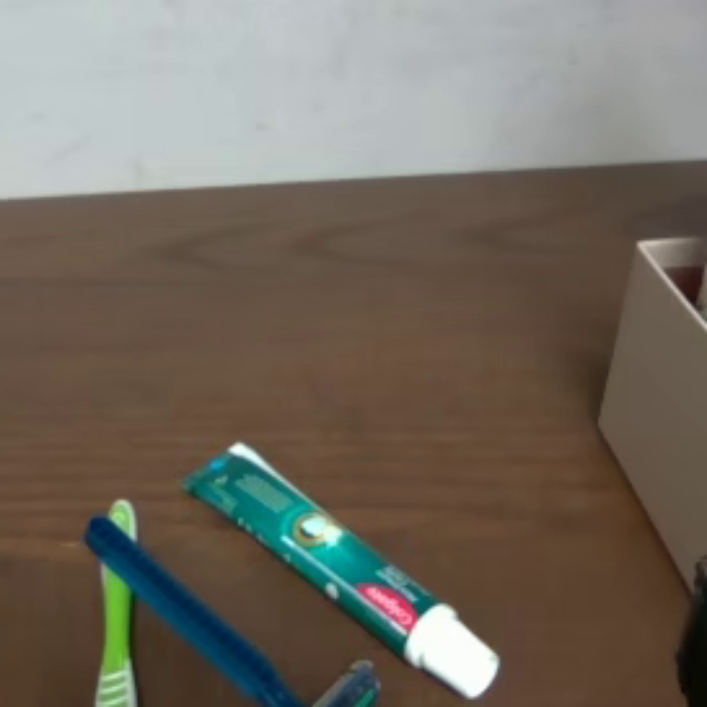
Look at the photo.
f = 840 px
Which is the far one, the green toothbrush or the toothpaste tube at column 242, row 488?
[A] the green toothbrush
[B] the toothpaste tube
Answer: [B]
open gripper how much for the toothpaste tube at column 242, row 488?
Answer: 2 centimeters
